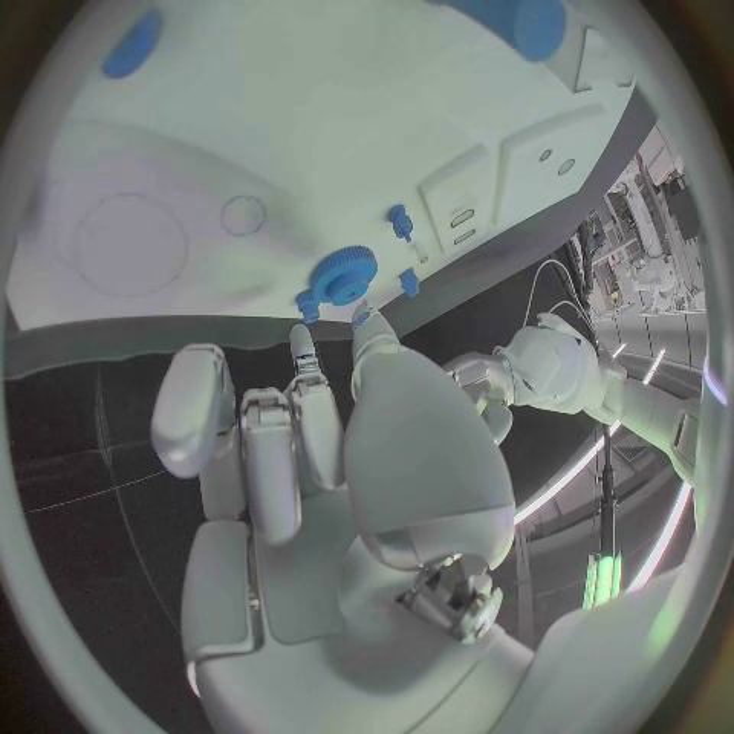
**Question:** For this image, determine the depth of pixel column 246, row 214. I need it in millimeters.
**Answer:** 83 mm

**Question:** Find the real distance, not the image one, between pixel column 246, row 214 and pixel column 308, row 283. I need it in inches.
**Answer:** 3.4 in

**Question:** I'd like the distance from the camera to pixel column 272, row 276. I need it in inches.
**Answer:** 5.4 in

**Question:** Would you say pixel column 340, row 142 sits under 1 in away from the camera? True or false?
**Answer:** false

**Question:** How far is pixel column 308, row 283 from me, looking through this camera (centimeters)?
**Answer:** 17.0 cm

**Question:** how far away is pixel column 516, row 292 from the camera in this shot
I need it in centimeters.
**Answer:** 57.3 cm

